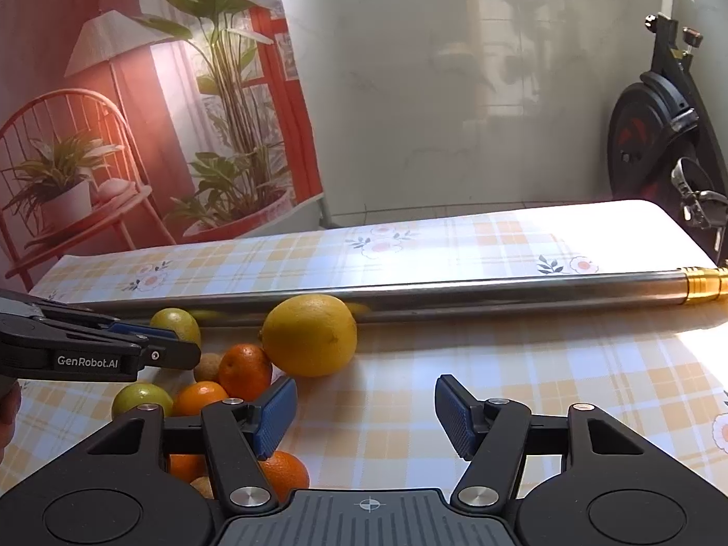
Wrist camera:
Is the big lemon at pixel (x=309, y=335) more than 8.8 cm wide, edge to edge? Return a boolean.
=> False
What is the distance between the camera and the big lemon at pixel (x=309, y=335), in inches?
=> 9.1 in
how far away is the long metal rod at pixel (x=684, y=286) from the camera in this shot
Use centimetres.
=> 22.7 cm
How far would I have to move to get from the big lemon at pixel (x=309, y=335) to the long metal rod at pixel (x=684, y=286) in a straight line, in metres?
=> 0.283 m
